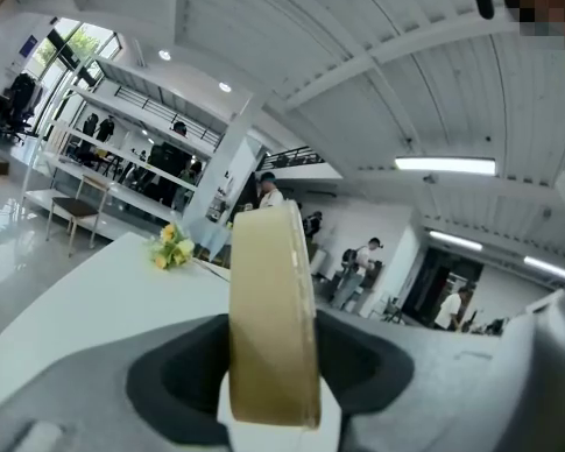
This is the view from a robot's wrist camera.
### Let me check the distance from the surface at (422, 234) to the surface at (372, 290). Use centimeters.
223 cm.

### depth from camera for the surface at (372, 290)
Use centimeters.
350 cm.

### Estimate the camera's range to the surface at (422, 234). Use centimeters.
413 cm.

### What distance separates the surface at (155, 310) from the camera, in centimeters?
27 cm.

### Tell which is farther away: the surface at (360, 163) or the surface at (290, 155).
The surface at (290, 155).

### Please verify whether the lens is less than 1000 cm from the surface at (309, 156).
Yes.

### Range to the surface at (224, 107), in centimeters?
523 cm.

